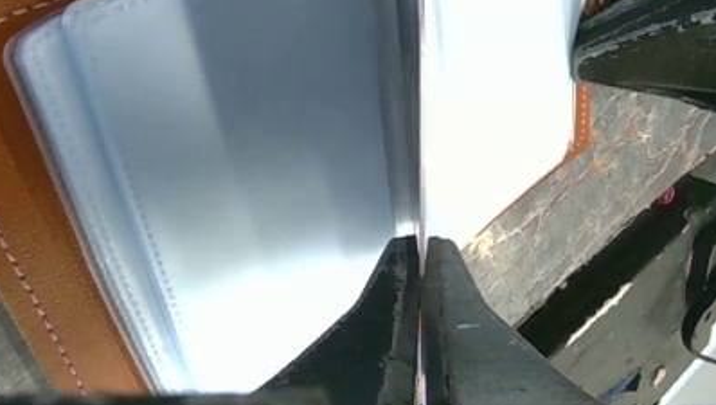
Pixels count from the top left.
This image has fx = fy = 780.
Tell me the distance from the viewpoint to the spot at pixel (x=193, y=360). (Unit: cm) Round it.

Maybe 16 cm.

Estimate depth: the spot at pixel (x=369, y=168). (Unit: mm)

It's roughly 173 mm from the lens.

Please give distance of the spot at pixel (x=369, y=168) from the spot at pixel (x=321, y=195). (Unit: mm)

Best guess: 14 mm.

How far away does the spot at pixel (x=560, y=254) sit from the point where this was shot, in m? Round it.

It's roughly 0.26 m from the lens.

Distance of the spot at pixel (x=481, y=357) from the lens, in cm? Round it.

Roughly 9 cm.

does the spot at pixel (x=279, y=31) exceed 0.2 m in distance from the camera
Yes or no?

No.

